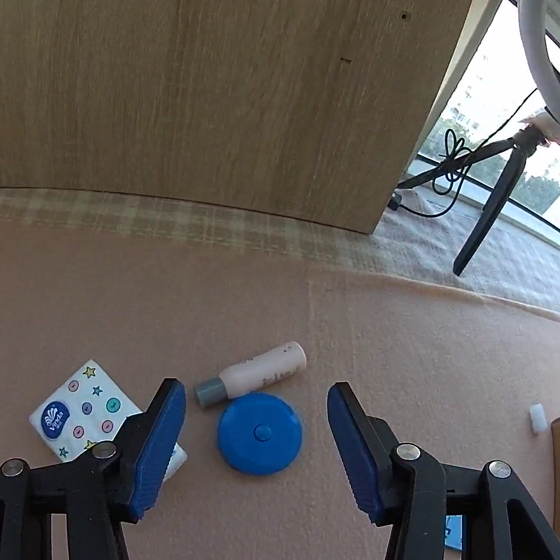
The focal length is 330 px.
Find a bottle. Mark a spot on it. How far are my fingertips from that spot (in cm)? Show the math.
Where the fingertips would meet: pixel (255, 385), depth ≈ 13.1 cm
Bottle: pixel (255, 374), depth ≈ 18.7 cm
Ahead = object depth - fingertip depth = 18.7 - 13.1 = 5.6 cm
Right of the fingertips ≈ 0.0 cm
Down from the fingertips ≈ 0.8 cm
Total distance = sqrt(ahead^2 + right^2 + down^2) = sqrt(5.6^2 + 0.0^2 + 0.8^2) = 5.7 cm
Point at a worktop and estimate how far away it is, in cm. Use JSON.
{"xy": [441, 363], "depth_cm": 23.8}
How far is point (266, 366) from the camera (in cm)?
19.1
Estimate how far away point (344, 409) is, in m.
0.095
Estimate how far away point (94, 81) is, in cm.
18.0
